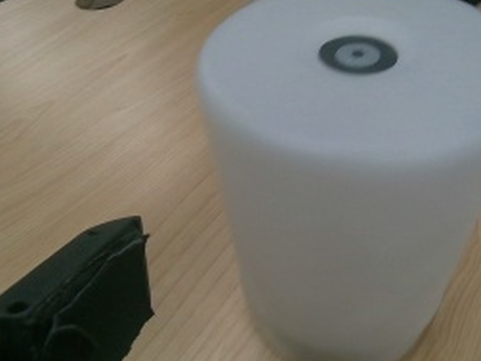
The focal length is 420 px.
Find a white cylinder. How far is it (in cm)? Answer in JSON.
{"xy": [365, 170], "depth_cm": 8.8}
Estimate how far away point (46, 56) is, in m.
0.34
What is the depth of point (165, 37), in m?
0.35
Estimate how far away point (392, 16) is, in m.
0.12
